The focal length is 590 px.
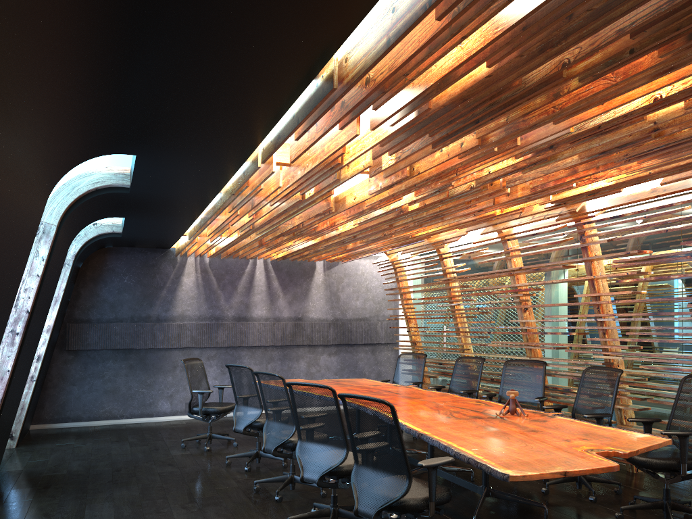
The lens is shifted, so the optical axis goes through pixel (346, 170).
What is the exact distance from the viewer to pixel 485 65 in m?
3.26

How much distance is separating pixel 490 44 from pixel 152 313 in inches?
370

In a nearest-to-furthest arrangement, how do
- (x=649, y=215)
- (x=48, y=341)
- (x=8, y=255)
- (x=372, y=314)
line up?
(x=8, y=255) < (x=649, y=215) < (x=48, y=341) < (x=372, y=314)

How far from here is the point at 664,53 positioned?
296 cm

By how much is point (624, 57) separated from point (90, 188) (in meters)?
5.17

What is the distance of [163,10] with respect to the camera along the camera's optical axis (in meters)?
2.86

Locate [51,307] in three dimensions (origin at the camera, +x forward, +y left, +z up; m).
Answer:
(8.65, 4.30, -2.00)

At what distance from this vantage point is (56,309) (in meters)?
8.67

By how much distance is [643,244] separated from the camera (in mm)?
7312

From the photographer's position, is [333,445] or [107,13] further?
[333,445]

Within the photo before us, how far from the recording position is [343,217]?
7453mm

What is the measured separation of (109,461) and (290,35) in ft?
21.1

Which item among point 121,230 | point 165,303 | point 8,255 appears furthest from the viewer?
point 165,303

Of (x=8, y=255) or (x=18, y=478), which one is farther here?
(x=18, y=478)

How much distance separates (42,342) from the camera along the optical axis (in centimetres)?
851

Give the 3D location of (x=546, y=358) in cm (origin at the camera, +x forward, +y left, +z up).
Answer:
(727, -246, -231)

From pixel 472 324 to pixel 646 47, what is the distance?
825cm

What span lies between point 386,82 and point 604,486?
4950 millimetres

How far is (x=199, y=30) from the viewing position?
10.0 feet

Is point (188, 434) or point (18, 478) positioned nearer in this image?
point (18, 478)

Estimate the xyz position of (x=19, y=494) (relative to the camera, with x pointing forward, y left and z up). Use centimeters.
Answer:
(578, 318, -316)

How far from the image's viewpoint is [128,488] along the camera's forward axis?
5918 millimetres

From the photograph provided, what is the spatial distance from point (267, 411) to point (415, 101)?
3824 mm
